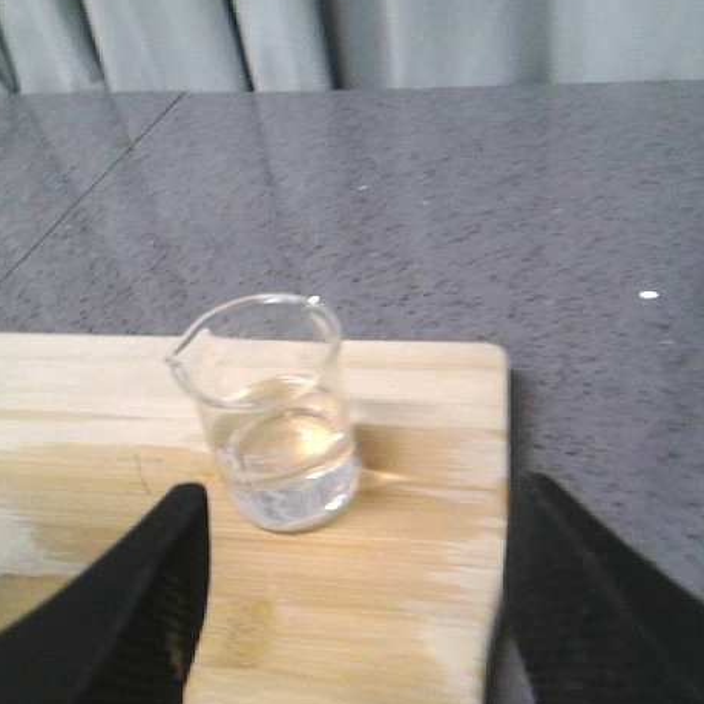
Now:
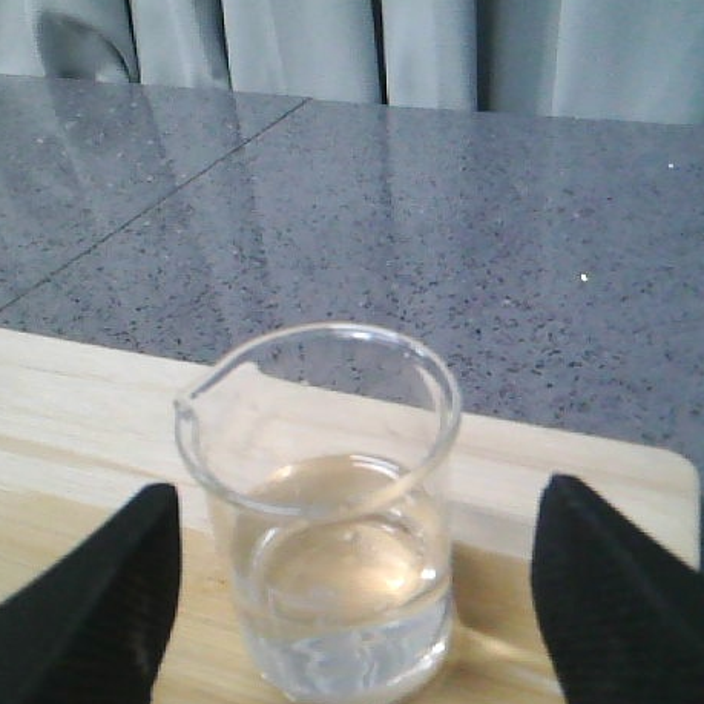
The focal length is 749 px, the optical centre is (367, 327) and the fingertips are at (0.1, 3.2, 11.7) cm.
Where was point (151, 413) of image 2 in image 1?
[123, 377]
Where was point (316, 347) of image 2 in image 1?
[246, 312]
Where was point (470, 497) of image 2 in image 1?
[362, 394]
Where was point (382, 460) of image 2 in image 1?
[299, 376]
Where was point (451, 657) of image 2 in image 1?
[361, 487]
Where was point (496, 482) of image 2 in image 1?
[378, 382]
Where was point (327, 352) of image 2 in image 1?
[253, 314]
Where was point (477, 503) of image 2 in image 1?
[367, 397]
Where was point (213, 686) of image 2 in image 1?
[216, 531]
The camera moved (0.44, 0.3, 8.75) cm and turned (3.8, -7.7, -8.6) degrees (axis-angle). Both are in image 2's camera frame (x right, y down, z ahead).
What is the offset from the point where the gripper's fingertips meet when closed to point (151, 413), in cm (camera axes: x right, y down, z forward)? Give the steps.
In image 1: (123, 377)
Lens distortion: small
With the camera's turn undone = (123, 377) rotated by (-3.8, 7.7, 8.6) degrees = (221, 396)
Parallax in x = 221 - 151 = 70 px
Pixels from centre = 221 - 367 = -146 px
Depth = (focal length · move right - pixels from centre · move ahead) / parallax = (749 · 0.44 - (-146) · 8.75) / 70 = (329.56 - (-1277.5)) / 70 = 1607.06 / 70 = 23.0 cm
Right of the camera = (x - centre x) · depth / focal length = (151 - 367) · 23.0 / 749 = -6.6 cm
Down from the camera = (y - centre y) · depth / focal length = (413 - 327) · 23.0 / 749 = 2.6 cm
From the fingertips = (right, down, depth) - fingertips = (-6.6, 2.6, 23.0) - (0.1, 3.2, 11.7) = (-6.7, -0.6, 11.3) cm
Between the fingers? no
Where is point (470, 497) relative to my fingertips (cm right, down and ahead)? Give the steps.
In image 1: (362, 394)
Lens distortion: small
With the camera's turn undone = (362, 394) rotated by (-3.8, 7.7, 8.6) degrees = (449, 451)
Parallax in y = 451 - 497 = -46 px
Pixels from centre = 451 - 327 = 124 px
Depth = (focal length · move down - pixels from centre · move ahead) / parallax = (749 · 0.3 - 124 · 8.75) / (-46) = (224.7 - 1085) / (-46) = -860.3 / (-46) = 18.7 cm
Right of the camera = (x - centre x) · depth / focal length = (470 - 367) · 18.7 / 749 = 2.6 cm
Down from the camera = (y - centre y) · depth / focal length = (497 - 327) · 18.7 / 749 = 4.2 cm
From the fingertips = (right, down, depth) - fingertips = (2.6, 4.2, 18.7) - (0.1, 3.2, 11.7) = (2.5, 1.0, 7.0) cm
Between the fingers? no
